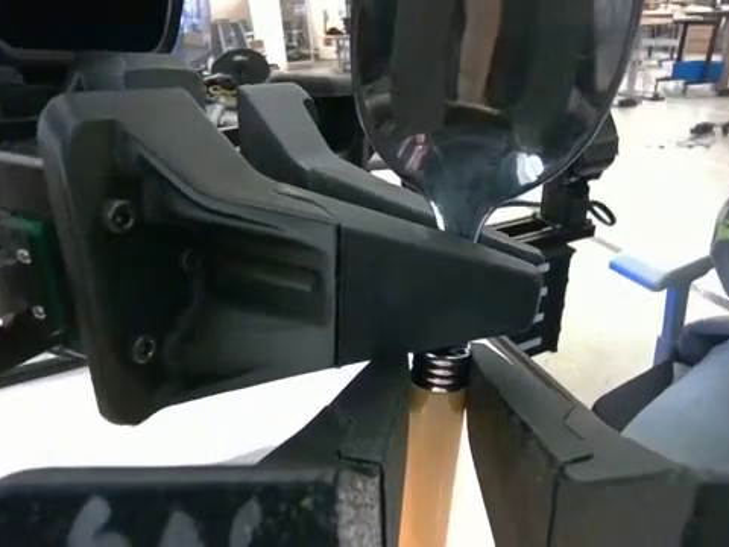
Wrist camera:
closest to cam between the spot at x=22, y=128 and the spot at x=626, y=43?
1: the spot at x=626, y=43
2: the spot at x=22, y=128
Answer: 1
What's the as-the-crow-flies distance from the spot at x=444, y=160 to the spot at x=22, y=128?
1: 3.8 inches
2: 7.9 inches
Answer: 1
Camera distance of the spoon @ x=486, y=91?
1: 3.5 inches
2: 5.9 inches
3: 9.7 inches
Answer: 1
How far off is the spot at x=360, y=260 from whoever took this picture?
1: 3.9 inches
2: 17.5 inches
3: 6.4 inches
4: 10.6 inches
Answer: 1
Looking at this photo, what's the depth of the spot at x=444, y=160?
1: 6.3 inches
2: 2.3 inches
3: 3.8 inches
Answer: 3
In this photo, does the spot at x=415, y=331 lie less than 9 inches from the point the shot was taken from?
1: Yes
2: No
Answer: 1
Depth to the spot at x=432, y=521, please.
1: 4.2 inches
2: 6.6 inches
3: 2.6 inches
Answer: 1
